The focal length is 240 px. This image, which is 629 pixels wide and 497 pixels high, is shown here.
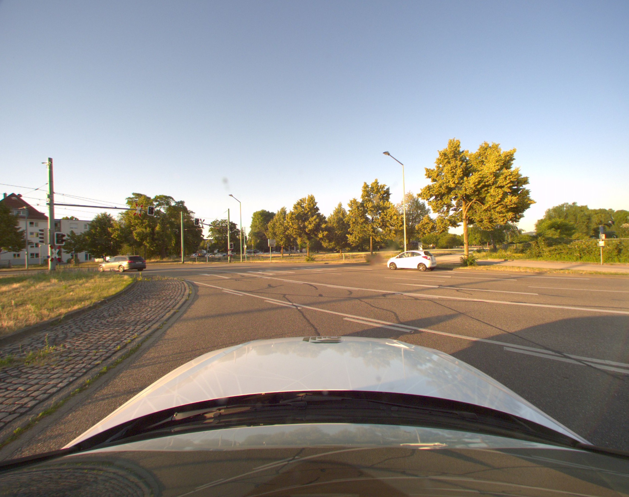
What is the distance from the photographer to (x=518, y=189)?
17.8m

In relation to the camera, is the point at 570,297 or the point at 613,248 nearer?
the point at 570,297

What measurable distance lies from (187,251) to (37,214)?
144 ft

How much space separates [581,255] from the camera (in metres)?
21.0

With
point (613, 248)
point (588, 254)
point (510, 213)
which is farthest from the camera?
point (588, 254)

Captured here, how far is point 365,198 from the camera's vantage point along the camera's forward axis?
25.7 metres

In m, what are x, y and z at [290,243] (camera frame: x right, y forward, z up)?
(-5.60, 47.10, 0.66)

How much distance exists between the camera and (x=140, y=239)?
41471 mm

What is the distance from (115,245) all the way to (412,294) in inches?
2309

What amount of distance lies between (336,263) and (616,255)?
78.1 ft

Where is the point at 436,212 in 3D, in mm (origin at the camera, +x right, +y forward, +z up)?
(10823, 21674, 3105)

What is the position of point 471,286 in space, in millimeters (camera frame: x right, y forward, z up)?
(6113, 9407, -1567)

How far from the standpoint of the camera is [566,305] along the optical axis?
20.1ft

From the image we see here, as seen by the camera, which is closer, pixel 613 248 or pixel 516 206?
pixel 516 206

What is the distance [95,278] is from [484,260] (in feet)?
99.0

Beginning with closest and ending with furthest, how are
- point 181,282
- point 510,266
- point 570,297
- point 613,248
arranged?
point 570,297, point 181,282, point 510,266, point 613,248

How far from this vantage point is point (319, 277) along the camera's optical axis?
13179 millimetres

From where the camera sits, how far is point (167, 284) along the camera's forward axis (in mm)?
10782

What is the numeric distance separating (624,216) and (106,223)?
131 metres

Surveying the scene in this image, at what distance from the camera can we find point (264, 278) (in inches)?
513

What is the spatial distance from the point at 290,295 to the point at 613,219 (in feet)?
352

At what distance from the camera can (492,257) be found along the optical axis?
24.4 metres

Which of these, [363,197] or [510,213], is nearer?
[510,213]
